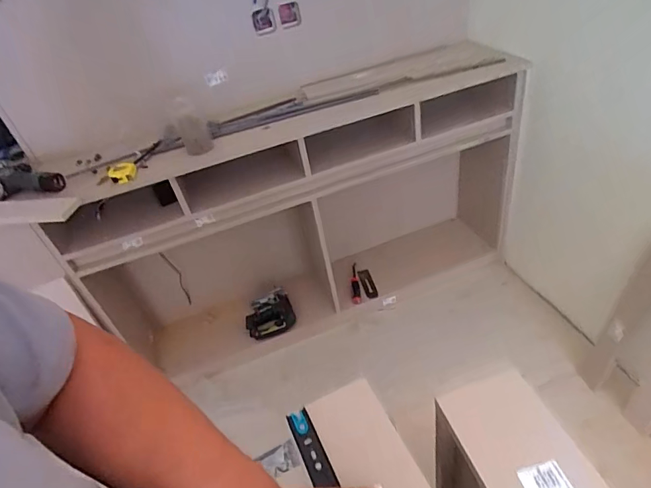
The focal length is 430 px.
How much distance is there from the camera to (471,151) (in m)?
1.677

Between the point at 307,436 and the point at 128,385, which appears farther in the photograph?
the point at 307,436

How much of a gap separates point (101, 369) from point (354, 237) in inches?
61.39

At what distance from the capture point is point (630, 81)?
1.566m

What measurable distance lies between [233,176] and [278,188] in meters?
0.144

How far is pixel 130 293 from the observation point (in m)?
1.770

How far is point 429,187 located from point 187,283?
1074 mm

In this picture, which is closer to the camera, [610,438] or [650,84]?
[610,438]

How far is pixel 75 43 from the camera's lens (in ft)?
3.477

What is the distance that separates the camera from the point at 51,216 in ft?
3.814

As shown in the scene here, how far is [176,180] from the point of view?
1289mm

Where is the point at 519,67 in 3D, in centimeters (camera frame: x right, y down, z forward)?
(65.8, -60.0, 144.7)

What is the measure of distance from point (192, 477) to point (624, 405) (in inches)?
59.89

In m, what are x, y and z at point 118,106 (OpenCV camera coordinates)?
(-0.587, -0.389, 1.208)

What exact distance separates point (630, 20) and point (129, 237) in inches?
70.08

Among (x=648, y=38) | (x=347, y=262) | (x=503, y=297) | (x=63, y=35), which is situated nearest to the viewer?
(x=63, y=35)

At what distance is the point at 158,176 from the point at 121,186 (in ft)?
0.343

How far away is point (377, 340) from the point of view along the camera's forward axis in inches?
71.61

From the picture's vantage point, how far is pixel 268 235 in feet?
5.557

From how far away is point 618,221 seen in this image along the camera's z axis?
1770mm

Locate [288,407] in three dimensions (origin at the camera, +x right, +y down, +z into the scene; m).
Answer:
(-0.155, 0.679, 1.771)

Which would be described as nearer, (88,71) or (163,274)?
(88,71)

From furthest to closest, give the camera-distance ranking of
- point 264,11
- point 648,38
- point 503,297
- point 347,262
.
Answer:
1. point 347,262
2. point 503,297
3. point 648,38
4. point 264,11
